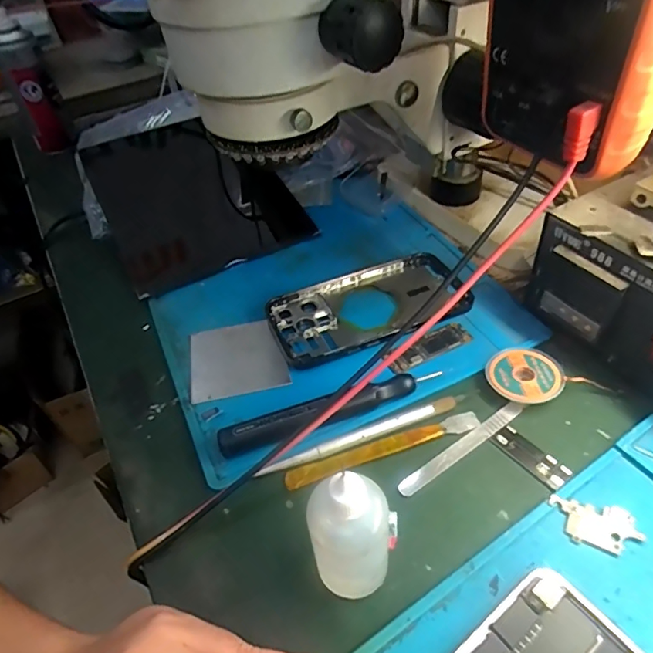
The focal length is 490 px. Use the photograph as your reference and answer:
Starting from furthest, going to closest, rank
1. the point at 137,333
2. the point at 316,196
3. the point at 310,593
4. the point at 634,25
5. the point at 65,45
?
the point at 65,45 > the point at 316,196 > the point at 137,333 > the point at 310,593 > the point at 634,25

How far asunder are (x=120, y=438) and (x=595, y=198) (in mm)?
333

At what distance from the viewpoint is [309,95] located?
0.922 feet

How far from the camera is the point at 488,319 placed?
0.357m

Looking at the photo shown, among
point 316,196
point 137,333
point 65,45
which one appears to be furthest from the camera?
point 65,45

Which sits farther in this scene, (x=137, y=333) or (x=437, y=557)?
(x=137, y=333)

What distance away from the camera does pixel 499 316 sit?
0.357 meters

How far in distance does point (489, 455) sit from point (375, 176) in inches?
11.90

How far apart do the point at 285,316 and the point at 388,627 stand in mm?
211

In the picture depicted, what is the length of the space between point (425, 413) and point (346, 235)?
0.199m

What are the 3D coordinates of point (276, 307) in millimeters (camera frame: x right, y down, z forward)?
(-37, -14, 369)

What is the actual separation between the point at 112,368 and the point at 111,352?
0.068ft

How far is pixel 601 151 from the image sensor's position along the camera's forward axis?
0.222m

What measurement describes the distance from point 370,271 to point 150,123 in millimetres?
317

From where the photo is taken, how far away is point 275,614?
0.230m

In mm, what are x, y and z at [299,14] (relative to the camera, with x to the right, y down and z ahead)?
(-14, -154, 243)

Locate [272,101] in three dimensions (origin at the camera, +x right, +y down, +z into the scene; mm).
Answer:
(-30, -126, 275)

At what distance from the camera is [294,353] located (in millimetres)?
339

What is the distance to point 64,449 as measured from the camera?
1.115 meters

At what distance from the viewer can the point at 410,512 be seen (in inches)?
10.39

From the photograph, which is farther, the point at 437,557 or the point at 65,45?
the point at 65,45

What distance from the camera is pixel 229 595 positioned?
23.8 cm
